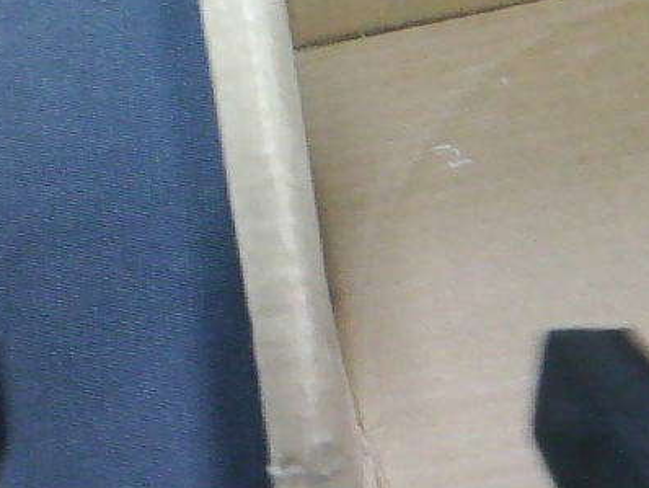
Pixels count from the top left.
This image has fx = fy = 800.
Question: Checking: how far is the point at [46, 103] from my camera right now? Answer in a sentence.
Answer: The point at [46, 103] sits about 13.0 inches away.

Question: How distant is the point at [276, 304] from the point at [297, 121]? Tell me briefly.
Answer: roughly 1.6 inches

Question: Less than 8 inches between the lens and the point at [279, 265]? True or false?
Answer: True

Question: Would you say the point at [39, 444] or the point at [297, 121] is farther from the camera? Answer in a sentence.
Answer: It's the point at [39, 444].

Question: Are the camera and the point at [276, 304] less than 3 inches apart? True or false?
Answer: False

